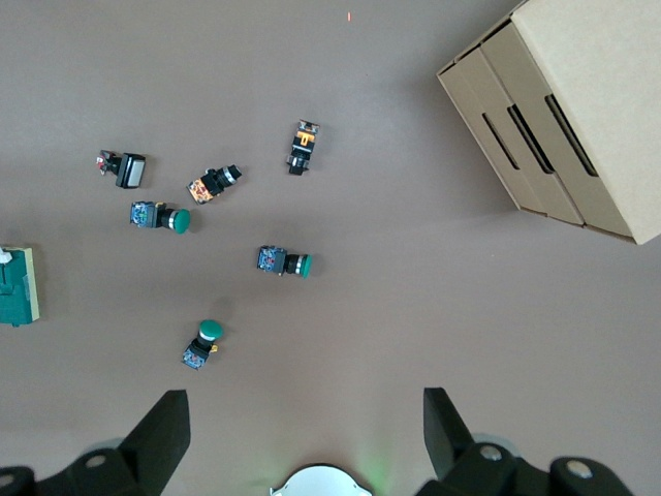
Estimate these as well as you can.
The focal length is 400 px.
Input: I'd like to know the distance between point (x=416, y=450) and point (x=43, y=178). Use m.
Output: The distance is about 0.764m.
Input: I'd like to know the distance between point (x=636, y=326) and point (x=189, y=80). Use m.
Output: The distance is about 0.811m.
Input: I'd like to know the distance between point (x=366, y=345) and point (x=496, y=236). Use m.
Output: The distance is about 0.274m.
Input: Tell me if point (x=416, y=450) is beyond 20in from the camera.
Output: Yes.
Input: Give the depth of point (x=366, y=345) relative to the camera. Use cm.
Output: Looks like 66.8cm.
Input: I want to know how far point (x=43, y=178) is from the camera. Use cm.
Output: Roughly 60.3cm from the viewpoint.
